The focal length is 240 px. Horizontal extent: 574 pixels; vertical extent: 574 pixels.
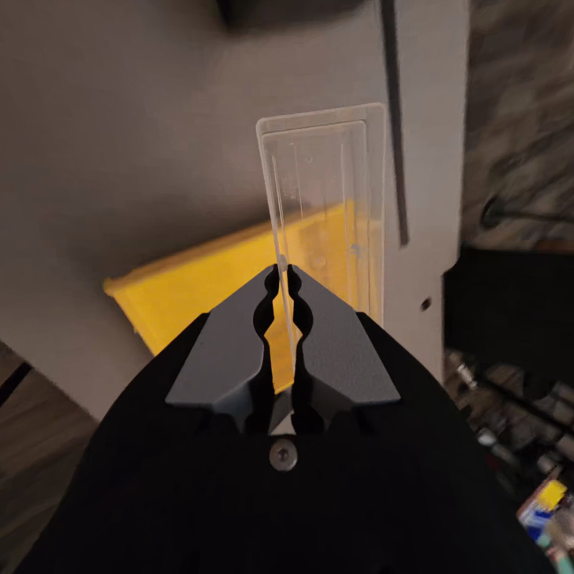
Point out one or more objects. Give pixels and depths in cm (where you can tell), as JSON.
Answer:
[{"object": "black strap", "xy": [395, 124], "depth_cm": 38.4}, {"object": "clear plastic drawer", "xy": [323, 192]}, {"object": "yellow bin", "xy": [217, 298]}]

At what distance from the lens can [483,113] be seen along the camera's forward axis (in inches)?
56.41

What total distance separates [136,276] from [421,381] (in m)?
0.246

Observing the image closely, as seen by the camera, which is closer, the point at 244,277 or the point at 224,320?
the point at 224,320

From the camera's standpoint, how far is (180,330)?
34.0cm

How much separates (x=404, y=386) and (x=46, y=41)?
366mm

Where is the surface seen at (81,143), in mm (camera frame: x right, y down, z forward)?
(-202, -141, 237)

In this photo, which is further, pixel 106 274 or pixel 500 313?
pixel 500 313

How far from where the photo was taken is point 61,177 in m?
0.238

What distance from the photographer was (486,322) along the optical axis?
0.751 metres

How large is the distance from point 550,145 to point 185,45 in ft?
9.140

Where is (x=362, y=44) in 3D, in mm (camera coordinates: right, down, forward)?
(101, -324, 322)

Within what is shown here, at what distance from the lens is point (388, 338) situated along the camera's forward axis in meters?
0.083

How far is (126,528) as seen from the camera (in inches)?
1.61

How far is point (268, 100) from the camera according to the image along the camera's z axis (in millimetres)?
295

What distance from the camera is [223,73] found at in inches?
10.53

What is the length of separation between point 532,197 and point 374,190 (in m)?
2.746

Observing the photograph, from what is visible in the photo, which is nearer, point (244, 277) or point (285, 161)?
point (285, 161)
